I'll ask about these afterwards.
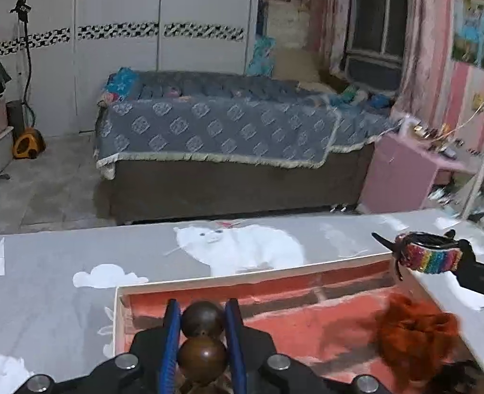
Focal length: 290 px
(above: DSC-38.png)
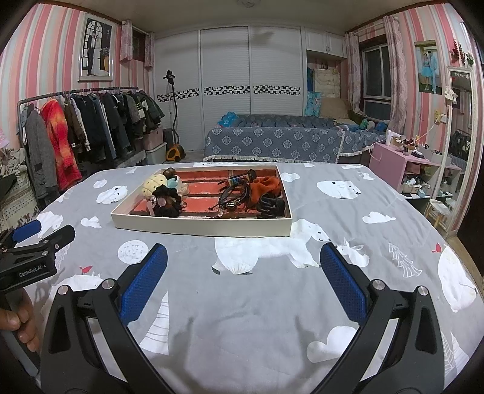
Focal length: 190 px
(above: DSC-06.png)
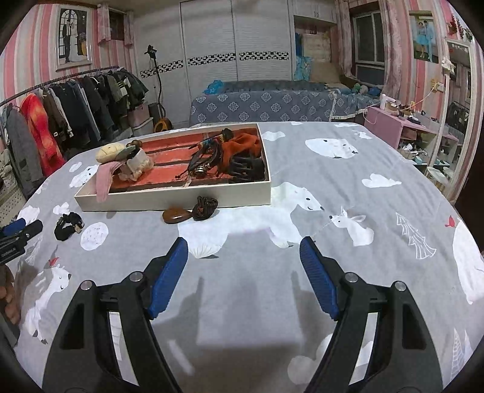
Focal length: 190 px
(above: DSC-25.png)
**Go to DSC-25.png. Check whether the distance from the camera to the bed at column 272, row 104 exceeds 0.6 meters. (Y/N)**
Y

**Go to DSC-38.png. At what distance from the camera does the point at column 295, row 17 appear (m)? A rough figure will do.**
approximately 3.2 meters

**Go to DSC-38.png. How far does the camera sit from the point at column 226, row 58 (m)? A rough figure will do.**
approximately 3.2 meters

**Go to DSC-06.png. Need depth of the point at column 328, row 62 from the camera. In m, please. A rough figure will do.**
approximately 2.9 meters

